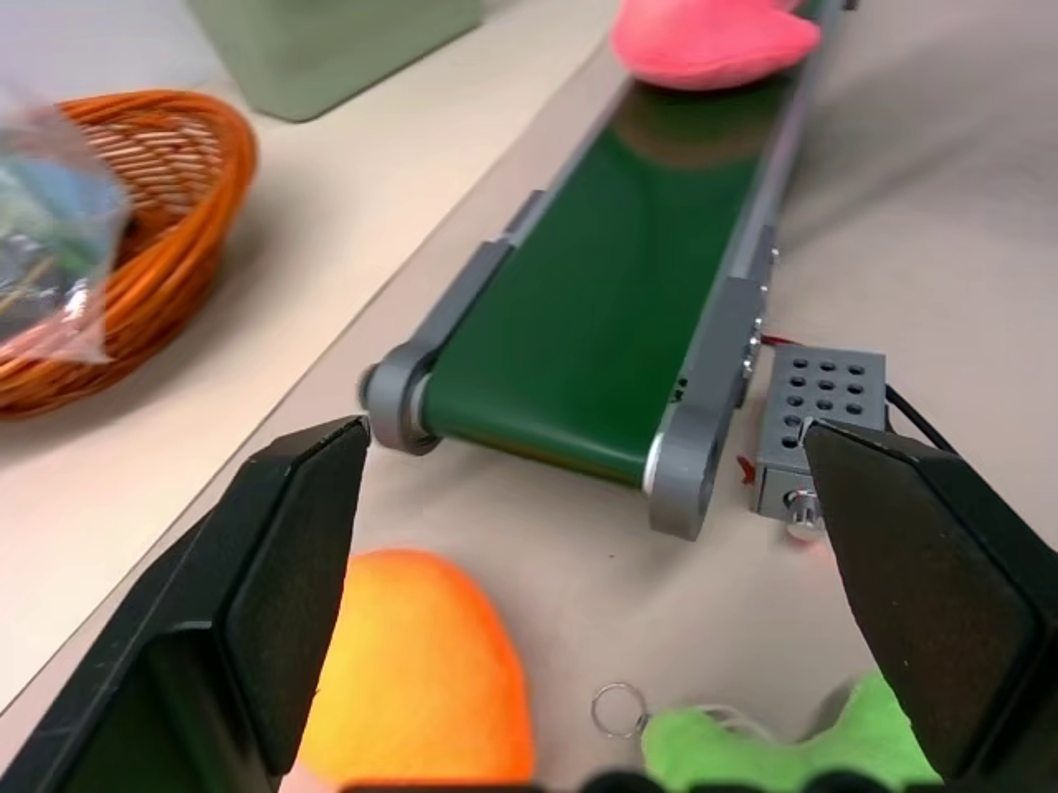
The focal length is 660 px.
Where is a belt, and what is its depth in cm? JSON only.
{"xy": [610, 316], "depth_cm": 22.5}
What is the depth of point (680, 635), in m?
0.21
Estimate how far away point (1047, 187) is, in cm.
32.9
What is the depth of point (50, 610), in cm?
25.6
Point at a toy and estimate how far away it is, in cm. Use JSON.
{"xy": [713, 38], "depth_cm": 30.2}
